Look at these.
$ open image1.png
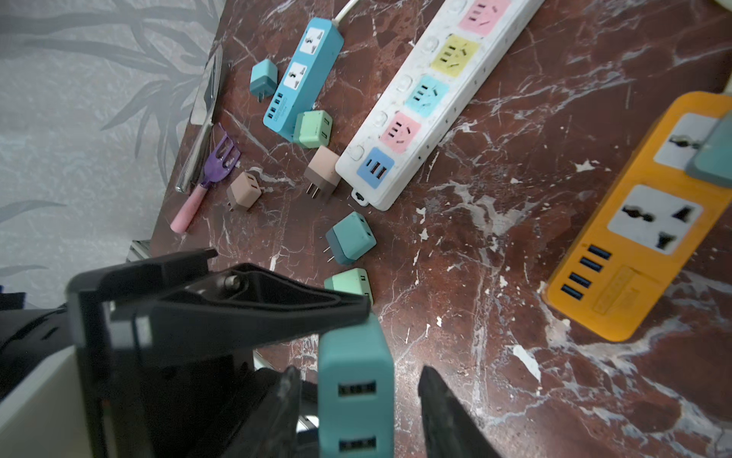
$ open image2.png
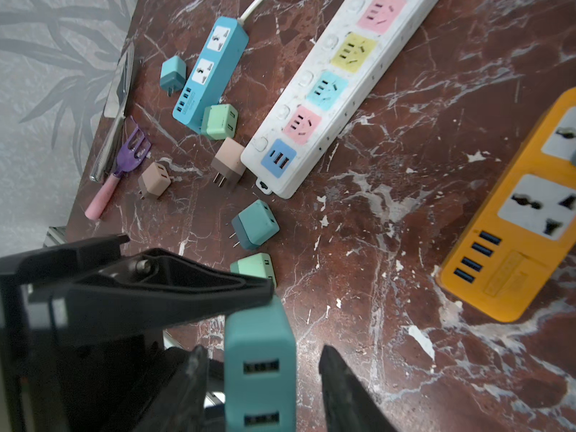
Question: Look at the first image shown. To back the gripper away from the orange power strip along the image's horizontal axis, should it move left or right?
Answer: left

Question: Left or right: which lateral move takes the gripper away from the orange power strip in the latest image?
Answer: left

